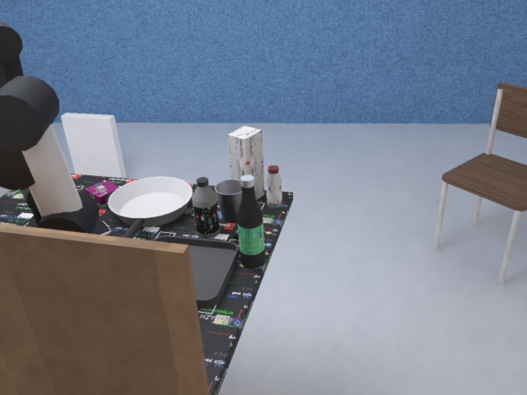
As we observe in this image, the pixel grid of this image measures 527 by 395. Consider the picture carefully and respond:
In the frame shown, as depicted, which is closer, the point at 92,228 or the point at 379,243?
the point at 92,228

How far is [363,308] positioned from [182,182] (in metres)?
1.28

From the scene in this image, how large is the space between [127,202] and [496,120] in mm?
2017

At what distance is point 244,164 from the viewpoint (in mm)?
1429

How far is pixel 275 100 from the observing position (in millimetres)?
4407

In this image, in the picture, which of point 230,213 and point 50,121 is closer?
point 50,121

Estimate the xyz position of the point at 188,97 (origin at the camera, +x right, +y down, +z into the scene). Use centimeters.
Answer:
(-65.4, -87.8, 448.2)

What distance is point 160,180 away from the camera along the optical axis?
5.155 ft

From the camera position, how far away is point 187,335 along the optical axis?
0.78 meters

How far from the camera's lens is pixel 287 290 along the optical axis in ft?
8.39

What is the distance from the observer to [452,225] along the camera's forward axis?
299.7cm

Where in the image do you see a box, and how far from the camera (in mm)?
(247, 156), 1415 mm

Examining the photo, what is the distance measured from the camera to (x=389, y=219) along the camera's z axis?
121.51 inches

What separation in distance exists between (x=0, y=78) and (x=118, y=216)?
45.1 cm

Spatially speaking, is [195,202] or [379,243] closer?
[195,202]

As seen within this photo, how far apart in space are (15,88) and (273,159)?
3.02m

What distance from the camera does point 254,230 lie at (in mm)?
1176

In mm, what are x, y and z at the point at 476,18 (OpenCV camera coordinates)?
(1625, -1367, 3898)
